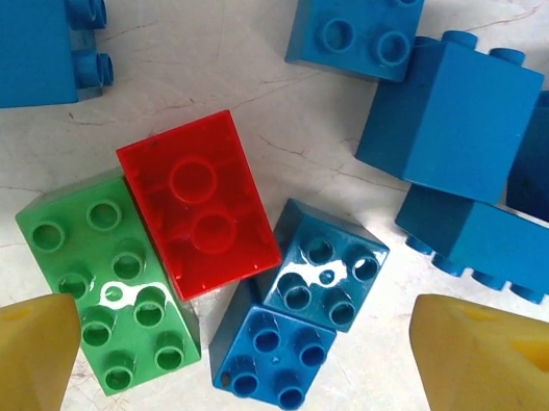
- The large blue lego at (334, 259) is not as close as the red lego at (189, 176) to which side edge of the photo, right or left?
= left
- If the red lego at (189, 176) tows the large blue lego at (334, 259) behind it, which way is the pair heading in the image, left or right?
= left
